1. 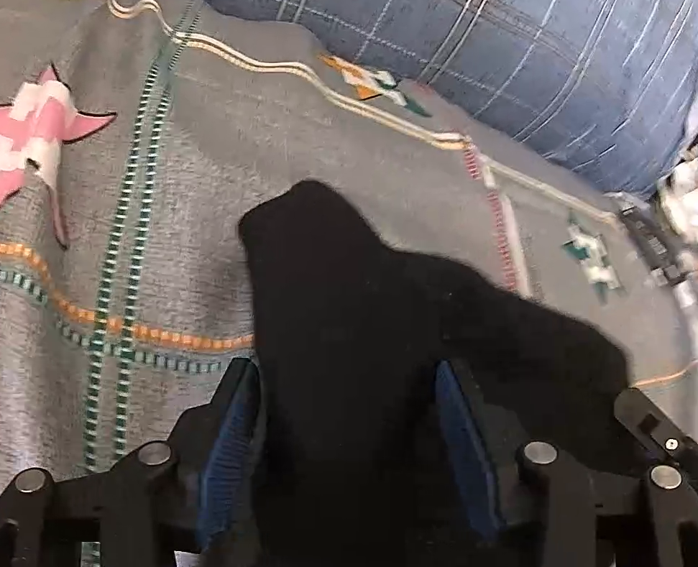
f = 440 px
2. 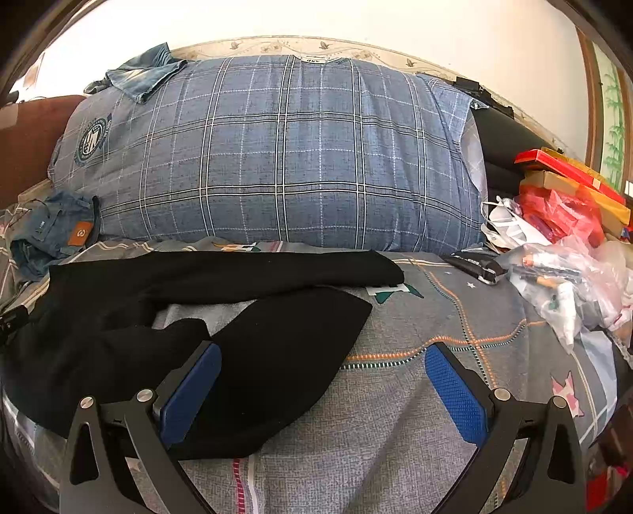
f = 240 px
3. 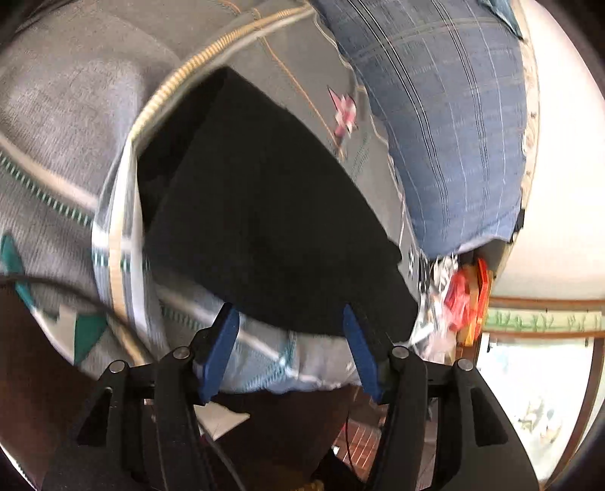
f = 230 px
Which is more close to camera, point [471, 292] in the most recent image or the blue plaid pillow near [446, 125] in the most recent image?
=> blue plaid pillow near [446, 125] in the most recent image
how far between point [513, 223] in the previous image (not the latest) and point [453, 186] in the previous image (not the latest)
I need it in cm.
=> 18.8
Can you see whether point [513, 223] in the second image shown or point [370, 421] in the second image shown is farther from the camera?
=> point [513, 223] in the second image shown
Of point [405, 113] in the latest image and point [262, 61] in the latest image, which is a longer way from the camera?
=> point [405, 113] in the latest image
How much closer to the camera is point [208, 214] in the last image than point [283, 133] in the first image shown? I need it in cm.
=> 11.4
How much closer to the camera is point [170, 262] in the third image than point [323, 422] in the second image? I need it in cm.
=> 6.3
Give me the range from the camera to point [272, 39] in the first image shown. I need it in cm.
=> 27.5
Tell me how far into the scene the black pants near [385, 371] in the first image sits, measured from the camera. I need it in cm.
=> 13.5
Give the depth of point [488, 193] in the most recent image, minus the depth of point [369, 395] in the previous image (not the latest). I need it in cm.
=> 28.3
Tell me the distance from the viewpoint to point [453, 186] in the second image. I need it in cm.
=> 54.6
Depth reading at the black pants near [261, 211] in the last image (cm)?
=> 14.3
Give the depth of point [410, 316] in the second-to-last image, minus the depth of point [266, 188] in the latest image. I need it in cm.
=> 14.1
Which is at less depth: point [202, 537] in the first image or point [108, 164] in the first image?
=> point [202, 537] in the first image
